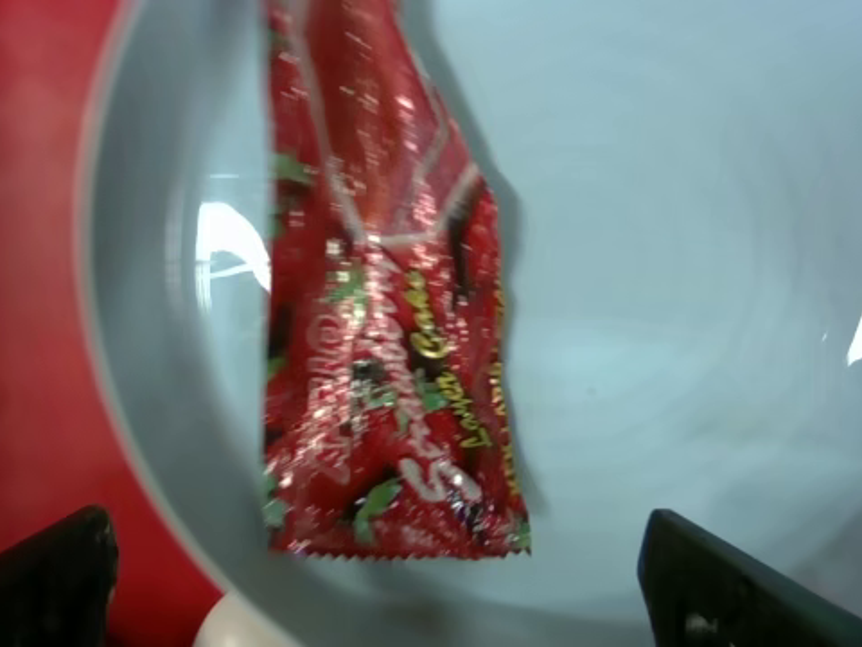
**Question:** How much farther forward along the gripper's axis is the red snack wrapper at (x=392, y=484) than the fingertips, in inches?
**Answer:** 0.9in

